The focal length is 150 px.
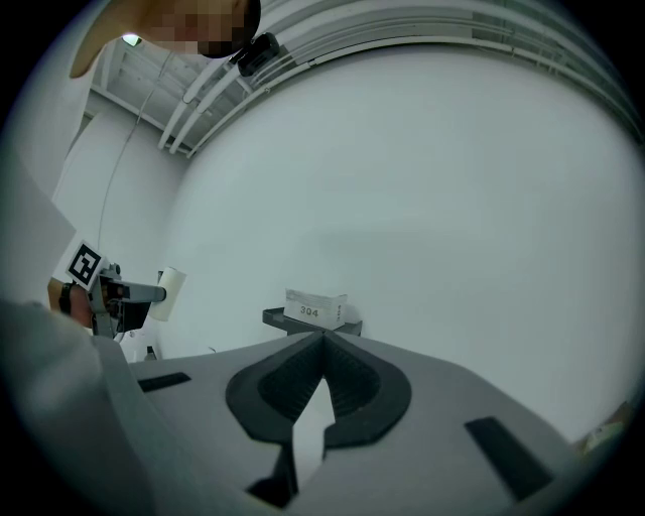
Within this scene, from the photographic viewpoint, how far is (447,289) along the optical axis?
0.704 ft

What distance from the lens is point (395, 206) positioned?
28.4cm

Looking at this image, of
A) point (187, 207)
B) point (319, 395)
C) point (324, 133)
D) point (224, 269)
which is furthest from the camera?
point (187, 207)

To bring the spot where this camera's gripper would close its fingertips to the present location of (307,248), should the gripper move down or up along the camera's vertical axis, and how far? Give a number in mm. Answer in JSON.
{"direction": "up", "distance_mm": 69}

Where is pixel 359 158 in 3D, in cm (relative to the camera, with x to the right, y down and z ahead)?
(8.9, -24.6, 34.5)

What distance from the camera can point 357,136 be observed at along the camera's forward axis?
0.365 metres

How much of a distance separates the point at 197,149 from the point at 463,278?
259.3 cm

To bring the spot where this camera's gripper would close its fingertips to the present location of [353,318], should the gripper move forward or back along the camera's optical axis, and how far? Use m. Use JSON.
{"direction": "forward", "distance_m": 0.168}

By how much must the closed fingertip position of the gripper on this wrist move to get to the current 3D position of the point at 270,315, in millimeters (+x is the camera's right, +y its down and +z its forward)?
(-86, 52, 139)

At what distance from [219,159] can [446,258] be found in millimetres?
1313

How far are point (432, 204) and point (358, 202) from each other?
0.505 ft

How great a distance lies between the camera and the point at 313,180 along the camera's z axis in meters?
0.390

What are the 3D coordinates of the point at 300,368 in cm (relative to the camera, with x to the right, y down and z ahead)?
(-1.4, 7.0, 8.1)

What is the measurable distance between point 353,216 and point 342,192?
70 mm

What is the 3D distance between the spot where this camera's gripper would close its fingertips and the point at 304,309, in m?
0.157

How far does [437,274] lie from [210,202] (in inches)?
39.32

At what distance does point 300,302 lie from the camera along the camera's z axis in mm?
264

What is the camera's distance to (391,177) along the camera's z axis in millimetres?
298

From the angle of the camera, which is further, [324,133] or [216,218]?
[216,218]

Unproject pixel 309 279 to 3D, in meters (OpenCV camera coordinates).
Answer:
(-0.032, 0.054, 0.332)

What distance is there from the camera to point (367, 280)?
0.917ft

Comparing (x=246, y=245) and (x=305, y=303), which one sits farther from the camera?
(x=246, y=245)

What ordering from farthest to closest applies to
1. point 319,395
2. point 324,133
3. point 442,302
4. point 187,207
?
point 187,207 → point 324,133 → point 319,395 → point 442,302

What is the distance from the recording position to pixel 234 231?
50.9cm

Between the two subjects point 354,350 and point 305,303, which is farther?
point 305,303

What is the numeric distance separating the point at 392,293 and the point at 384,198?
0.637 feet

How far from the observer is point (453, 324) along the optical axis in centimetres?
19.8
